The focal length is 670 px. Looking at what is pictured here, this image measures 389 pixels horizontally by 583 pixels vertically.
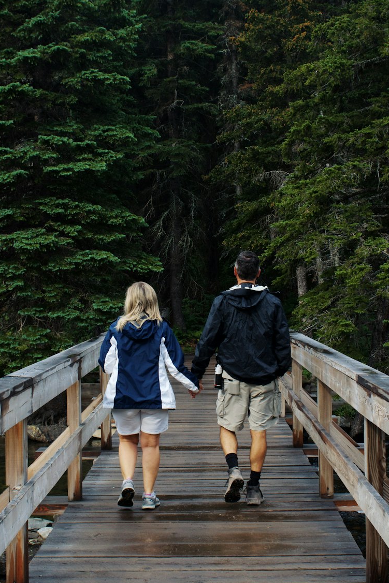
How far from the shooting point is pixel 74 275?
14.8 meters

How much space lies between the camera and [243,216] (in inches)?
770

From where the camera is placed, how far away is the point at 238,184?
66.5ft

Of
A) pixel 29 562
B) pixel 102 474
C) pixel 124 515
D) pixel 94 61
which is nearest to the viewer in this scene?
pixel 29 562

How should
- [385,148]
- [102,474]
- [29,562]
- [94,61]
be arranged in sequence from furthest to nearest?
[94,61] → [385,148] → [102,474] → [29,562]

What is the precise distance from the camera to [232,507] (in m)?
4.97

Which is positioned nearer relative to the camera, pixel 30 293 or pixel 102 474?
pixel 102 474

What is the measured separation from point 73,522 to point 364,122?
432 inches

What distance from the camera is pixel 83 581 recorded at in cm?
364

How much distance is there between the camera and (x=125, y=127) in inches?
607

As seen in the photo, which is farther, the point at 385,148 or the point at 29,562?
the point at 385,148

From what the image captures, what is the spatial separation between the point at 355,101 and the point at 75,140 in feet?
20.5

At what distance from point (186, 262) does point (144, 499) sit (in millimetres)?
17279

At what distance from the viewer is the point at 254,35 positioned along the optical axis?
19.4 meters

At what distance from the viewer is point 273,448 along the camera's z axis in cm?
698

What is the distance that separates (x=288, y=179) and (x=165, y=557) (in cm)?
1211

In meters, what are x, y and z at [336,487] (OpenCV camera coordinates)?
(2.44, 3.38, 11.38)

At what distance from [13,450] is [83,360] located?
1.93 meters

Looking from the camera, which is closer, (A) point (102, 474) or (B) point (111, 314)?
(A) point (102, 474)

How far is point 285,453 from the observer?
266 inches

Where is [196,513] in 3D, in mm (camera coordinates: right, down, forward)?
(15, 1615, 4786)

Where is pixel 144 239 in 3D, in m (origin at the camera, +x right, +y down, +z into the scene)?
(-1.59, -1.67, 21.41)

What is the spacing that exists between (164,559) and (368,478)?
1.34m
